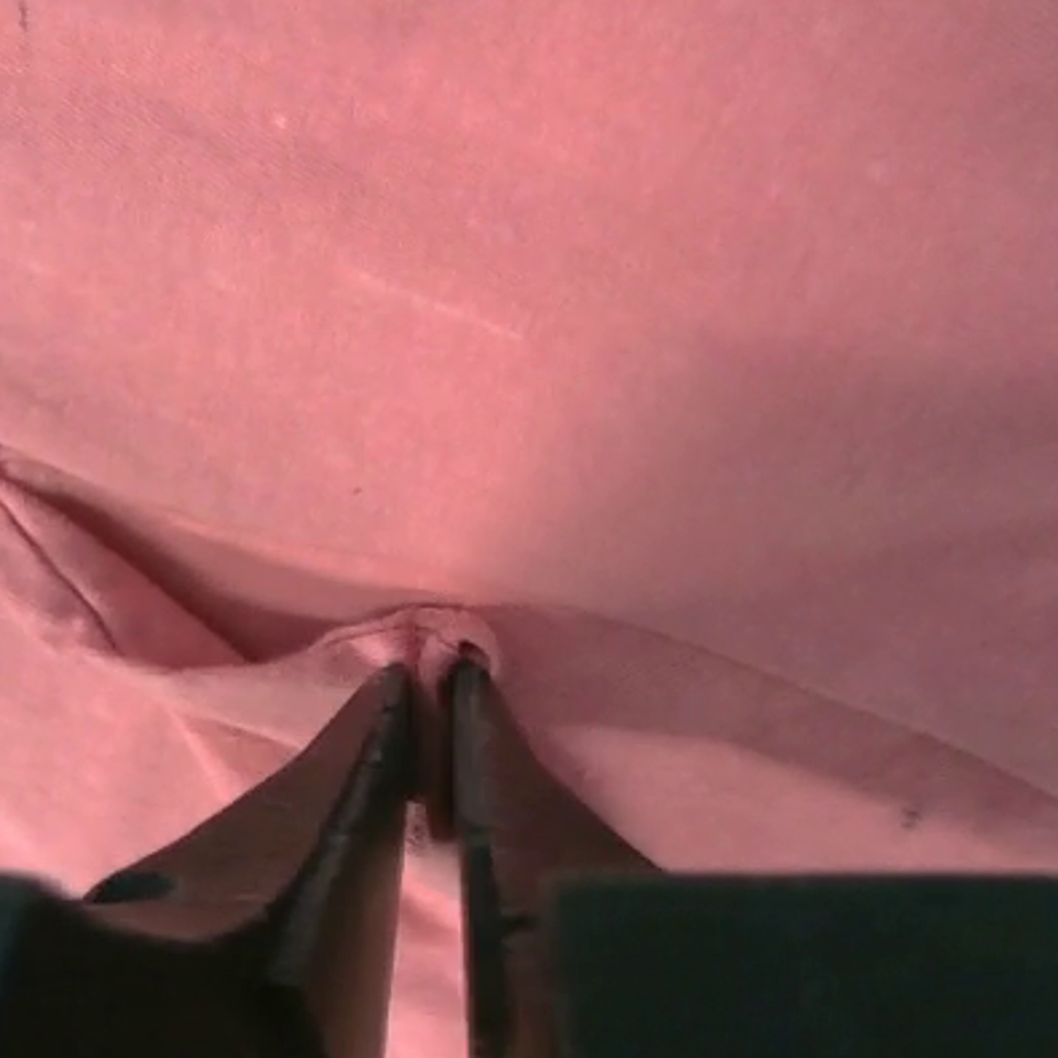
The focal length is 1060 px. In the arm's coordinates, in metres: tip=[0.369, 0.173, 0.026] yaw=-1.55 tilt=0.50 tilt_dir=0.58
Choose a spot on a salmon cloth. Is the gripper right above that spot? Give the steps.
Salmon cloth: pixel (662, 277)
Spot straight below the gripper: (431, 692)
Offset right in the picture ≈ 0.027 m
Offset up in the picture ≈ 0.057 m
Picture right, in the arm's axes = (cos(yaw), sin(yaw)) = (cos(-1.55), sin(-1.55)) = (0.021, -1.000)
Picture up, in the arm's axes = (-sin(yaw), cos(yaw)) = (1.000, 0.021)
Move = offset right × picture right + offset up × picture up = 0.027 × (0.021, -1.000) + 0.057 × (1.000, 0.021) = (0.058, -0.026) m
Target = tip + move = (0.369, 0.173) + (0.058, -0.026) = (0.427, 0.147) m
Length of the move = √(0.058² + (-0.026)²) = 0.064 m
Lined up (within 0.02 m)? 0.064 ≥ 0.02, so no
